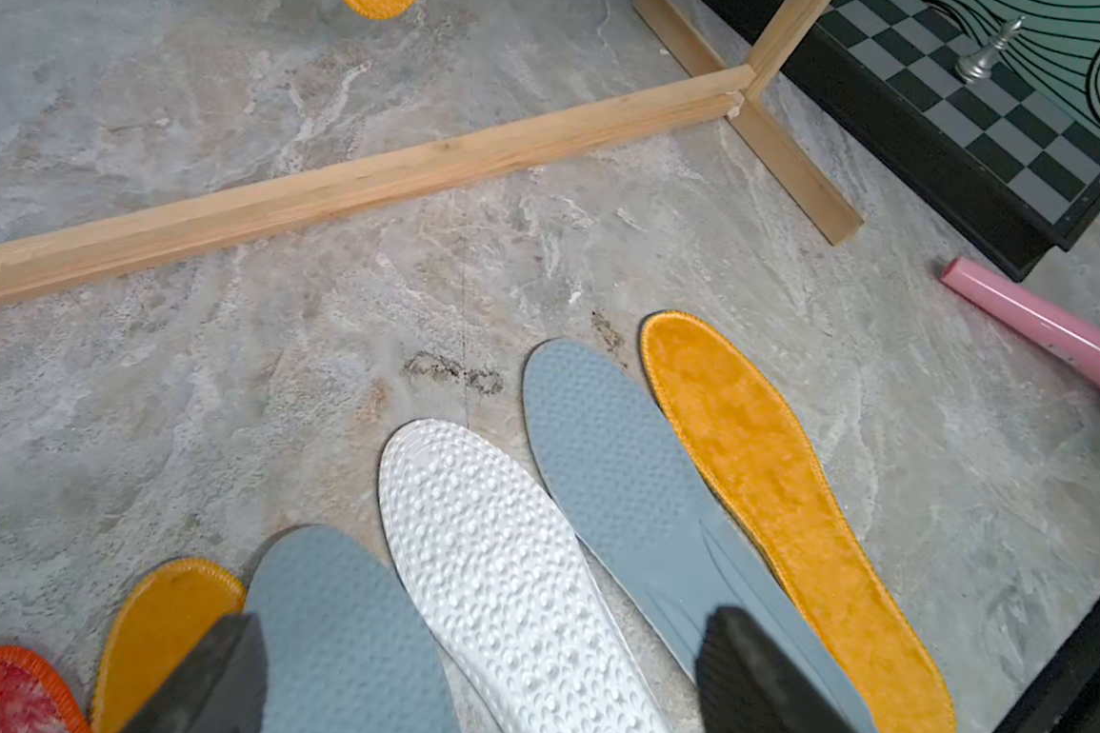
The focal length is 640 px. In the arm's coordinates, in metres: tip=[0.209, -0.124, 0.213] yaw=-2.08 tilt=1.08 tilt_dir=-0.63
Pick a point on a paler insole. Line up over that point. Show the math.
Paler insole: pixel (492, 565)
Where the gripper would land: (377, 701)
Gap right in the picture ≈ 0.051 m
Gap up in the picture ≈ 0.052 m
Picture right, in the arm's axes = (cos(yaw), sin(yaw)) = (cos(-2.08), sin(-2.08)) = (-0.487, -0.873)
Picture up, in the arm's axes = (-sin(yaw), cos(yaw)) = (0.873, -0.487)
Move = gap right * picture right + gap up * picture up = 0.051 * (-0.487, -0.873) + 0.052 * (0.873, -0.487) = (0.021, -0.070) m
Goal = tip + move = (0.209, -0.124) + (0.021, -0.070) = (0.230, -0.194) m
Distance to move = sqrt(0.021^2 + (-0.070)^2) = 0.073 m
Lined up to begin with (within 0.02 m)? 0.073 >= 0.02, so no
